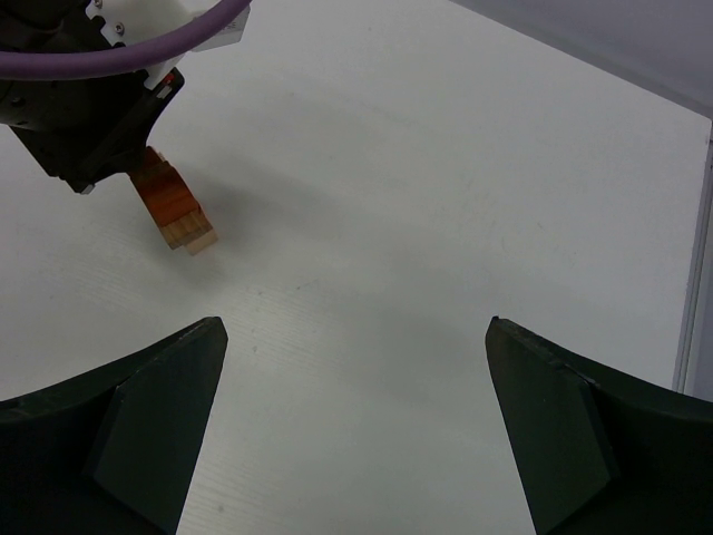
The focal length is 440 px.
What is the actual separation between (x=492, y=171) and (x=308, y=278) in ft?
0.765

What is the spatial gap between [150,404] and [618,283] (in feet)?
1.599

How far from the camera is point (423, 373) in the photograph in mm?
404

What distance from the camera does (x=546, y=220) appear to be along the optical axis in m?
0.468

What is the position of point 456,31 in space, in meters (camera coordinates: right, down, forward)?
(0.124, -0.280, 0.522)

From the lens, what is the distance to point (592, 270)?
45.9cm

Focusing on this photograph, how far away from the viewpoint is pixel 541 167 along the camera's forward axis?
0.485 metres

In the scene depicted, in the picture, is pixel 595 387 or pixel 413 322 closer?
pixel 595 387

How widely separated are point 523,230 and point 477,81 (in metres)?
0.184

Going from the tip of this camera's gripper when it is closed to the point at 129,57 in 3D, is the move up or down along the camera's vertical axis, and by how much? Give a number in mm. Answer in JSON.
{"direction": "up", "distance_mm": 98}

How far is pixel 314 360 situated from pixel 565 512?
31.5 centimetres

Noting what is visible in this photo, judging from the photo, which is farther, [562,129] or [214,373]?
[562,129]

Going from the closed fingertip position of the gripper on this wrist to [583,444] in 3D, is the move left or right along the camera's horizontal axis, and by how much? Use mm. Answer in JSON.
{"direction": "right", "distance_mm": 44}

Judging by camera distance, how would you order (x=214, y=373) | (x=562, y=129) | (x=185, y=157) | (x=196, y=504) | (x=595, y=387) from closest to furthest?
1. (x=595, y=387)
2. (x=214, y=373)
3. (x=196, y=504)
4. (x=185, y=157)
5. (x=562, y=129)

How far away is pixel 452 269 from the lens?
1.434 ft

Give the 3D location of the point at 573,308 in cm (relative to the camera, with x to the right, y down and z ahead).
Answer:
(22.5, 4.3, 44.4)

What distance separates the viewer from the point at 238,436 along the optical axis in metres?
0.369

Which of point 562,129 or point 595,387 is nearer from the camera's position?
point 595,387

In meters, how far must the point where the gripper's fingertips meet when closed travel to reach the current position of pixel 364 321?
0.264

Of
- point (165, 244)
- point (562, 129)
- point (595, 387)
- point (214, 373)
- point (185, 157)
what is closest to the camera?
point (595, 387)

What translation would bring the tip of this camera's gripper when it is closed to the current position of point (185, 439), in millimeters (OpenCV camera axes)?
(-45, 26, -33)

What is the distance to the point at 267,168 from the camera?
43.9 centimetres

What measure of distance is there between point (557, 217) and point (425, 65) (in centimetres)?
22.8

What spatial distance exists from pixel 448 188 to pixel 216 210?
23.6 centimetres

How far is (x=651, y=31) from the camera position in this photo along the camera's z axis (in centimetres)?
52.9

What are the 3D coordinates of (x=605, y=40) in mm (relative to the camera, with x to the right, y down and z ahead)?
(326, -290, 560)

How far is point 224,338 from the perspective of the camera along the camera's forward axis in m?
0.154
